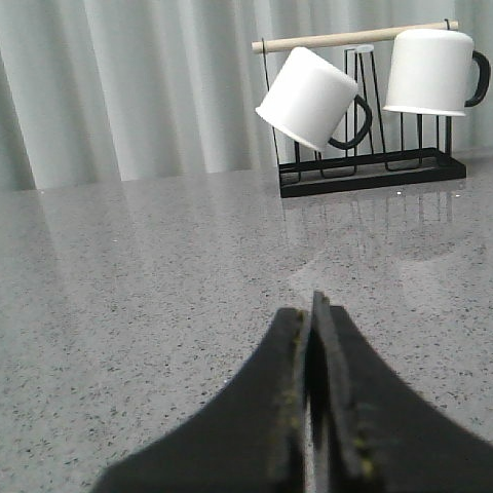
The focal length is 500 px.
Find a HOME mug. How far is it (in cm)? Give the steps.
Location: (309, 98)
Opposite edges: (276, 78), (365, 135)
Size in pixels = √((365 − 276)² + (135 − 78)²) = 106 px
True size ≈ 12.5 cm
Distance from the camera = focal length × true size ÷ size in pixels = 500 × 12.5 ÷ 106 = 59.0 cm
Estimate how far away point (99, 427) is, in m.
0.255
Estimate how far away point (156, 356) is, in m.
0.310
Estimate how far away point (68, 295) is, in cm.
40.6
